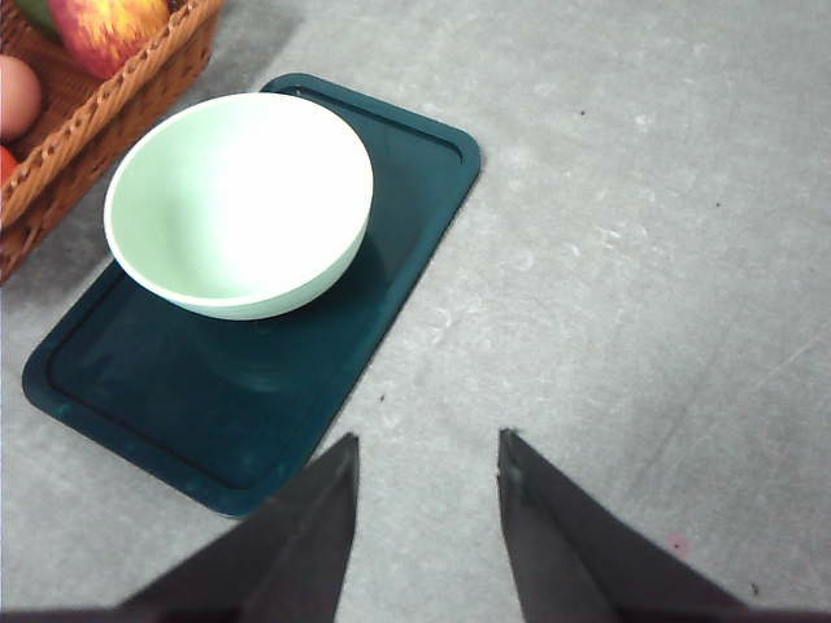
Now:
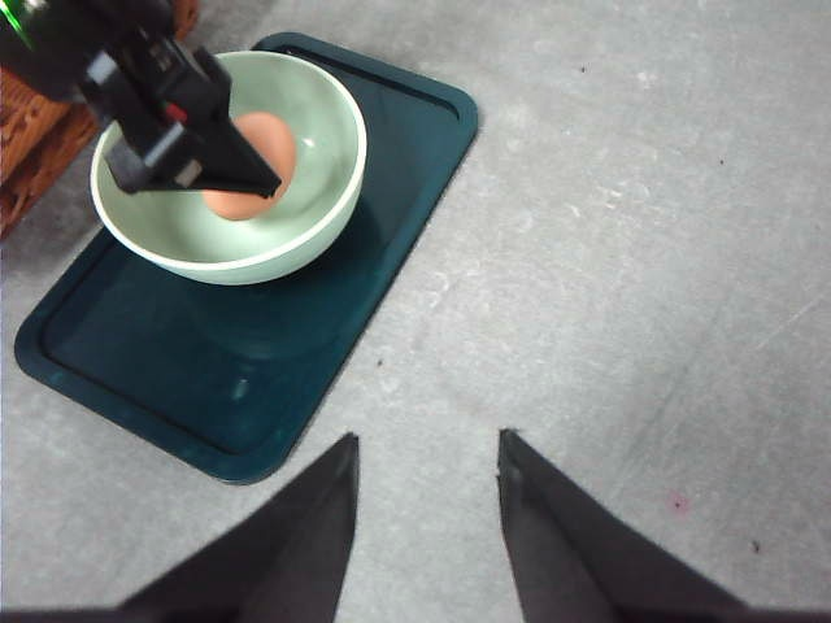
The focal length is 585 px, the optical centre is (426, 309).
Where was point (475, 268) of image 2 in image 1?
[477, 305]
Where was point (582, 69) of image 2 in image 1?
[581, 112]
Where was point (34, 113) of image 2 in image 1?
[51, 150]
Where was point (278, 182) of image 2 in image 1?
moved
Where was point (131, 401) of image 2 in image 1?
[135, 434]
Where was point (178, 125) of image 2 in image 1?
moved
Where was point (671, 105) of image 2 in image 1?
[669, 149]
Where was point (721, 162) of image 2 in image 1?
[717, 205]
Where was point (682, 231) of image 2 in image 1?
[680, 272]
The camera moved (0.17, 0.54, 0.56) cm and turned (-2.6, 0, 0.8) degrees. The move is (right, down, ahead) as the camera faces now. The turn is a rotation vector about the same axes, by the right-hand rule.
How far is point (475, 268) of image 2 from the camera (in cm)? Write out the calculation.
Same point in image 1: (477, 305)
Lens distortion: small
Corrected for the turn = (477, 305) rotated by (2.6, 0, -0.8) degrees = (477, 278)
Shift in y = 278 - 268 = 10 px
Pixels from centre = 278 - 309 = -31 px
Depth = (focal length × move down - pixels from centre × move ahead) / shift = (585 × 0.54 - (-31) × 0.56) / 10 = (315.9 - (-17.36)) / 10 = 333.26 / 10 = 33.3 cm
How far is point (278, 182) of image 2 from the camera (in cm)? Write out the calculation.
Same point in image 1: it moved, so can't triangulate
Estimated depth ≈ 29.6 cm
